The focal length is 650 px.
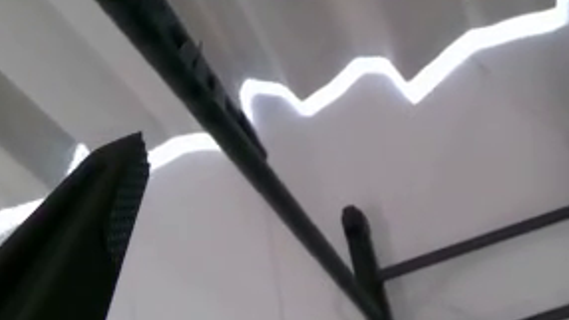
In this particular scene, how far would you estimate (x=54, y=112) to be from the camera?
1187 millimetres

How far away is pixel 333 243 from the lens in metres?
1.014

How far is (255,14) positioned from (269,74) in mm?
141

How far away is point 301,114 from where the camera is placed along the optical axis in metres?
1.169

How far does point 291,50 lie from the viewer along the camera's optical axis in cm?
114.2

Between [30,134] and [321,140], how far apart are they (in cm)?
52.6

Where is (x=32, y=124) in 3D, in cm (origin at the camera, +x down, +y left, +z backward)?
(-6.3, 44.6, -120.0)

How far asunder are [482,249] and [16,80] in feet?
2.636

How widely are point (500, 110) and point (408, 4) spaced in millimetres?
234

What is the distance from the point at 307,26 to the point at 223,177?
30.2 cm

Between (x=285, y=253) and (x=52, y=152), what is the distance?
1.680ft

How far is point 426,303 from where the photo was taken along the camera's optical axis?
2.990 ft

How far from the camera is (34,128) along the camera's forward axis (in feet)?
3.951

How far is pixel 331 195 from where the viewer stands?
1063 millimetres

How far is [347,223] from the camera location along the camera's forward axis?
0.995 m

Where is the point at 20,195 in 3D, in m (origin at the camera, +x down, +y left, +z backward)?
(0.071, 0.504, -1.291)

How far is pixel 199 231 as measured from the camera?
1.109m

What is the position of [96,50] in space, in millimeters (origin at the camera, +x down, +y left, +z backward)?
(-177, 303, -1086)
